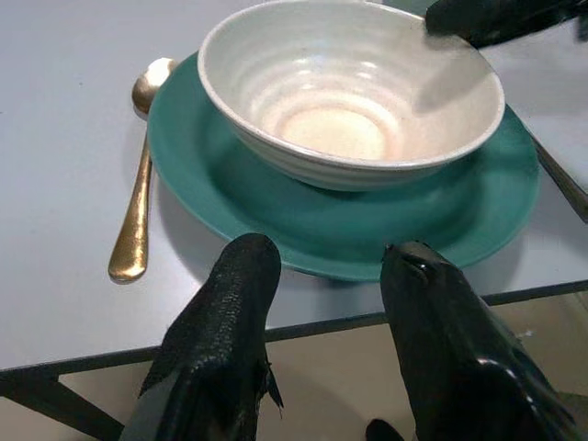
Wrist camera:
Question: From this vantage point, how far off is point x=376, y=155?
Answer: 22.0 centimetres

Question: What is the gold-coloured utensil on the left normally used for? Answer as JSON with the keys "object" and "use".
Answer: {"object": "spoon", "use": "eating, scooping or stirring food"}

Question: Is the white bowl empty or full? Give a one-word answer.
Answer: Empty

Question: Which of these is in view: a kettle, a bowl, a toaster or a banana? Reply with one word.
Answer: Bowl

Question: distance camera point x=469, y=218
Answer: 19.3 centimetres

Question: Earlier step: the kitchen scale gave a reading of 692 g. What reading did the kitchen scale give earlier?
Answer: The kitchen scale gave a reading of 692 g.

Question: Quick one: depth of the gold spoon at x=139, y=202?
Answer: 19.4 centimetres

